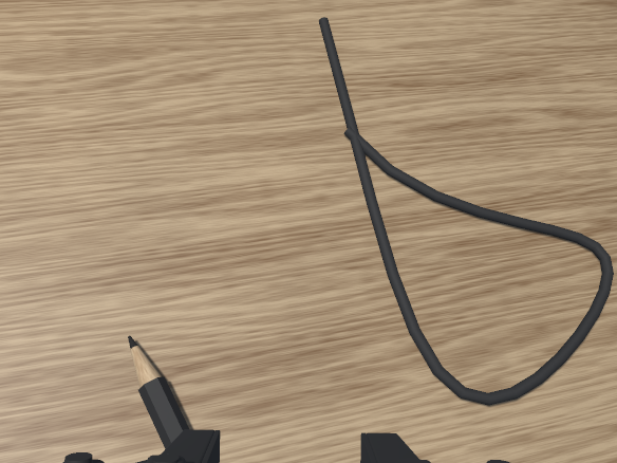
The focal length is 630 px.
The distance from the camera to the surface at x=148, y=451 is 224 mm.
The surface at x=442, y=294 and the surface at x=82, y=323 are 148 mm apart.
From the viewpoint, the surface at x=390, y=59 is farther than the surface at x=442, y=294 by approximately 50 mm.
